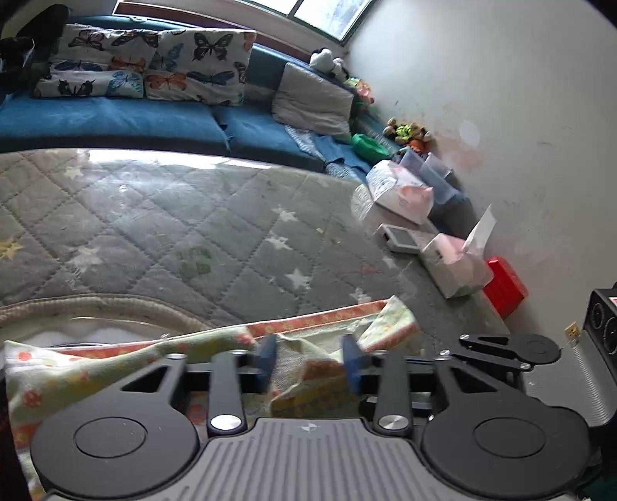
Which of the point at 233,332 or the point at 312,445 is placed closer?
the point at 312,445

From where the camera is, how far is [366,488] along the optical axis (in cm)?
4.7

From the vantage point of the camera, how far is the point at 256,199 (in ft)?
1.014

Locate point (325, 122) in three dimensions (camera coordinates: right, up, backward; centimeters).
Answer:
(9.2, 95.4, -168.1)

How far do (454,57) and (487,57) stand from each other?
0.903ft

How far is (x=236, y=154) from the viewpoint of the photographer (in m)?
1.148

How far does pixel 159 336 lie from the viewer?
0.533 feet

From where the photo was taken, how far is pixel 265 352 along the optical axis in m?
0.114

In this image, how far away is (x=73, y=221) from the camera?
0.170 m

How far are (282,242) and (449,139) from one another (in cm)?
189.3

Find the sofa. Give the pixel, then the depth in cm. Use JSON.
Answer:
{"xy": [116, 120], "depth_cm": 79.3}

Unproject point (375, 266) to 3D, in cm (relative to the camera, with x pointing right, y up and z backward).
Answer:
(7.8, 0.5, -34.3)

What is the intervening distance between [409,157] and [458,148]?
1.296 feet

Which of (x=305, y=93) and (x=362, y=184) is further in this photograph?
(x=305, y=93)

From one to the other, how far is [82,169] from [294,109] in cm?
166.4

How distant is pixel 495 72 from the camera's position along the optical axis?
1.273 meters

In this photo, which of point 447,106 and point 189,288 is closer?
point 189,288

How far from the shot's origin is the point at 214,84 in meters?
1.258

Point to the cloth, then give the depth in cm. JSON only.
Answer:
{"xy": [116, 362], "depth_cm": 12.2}
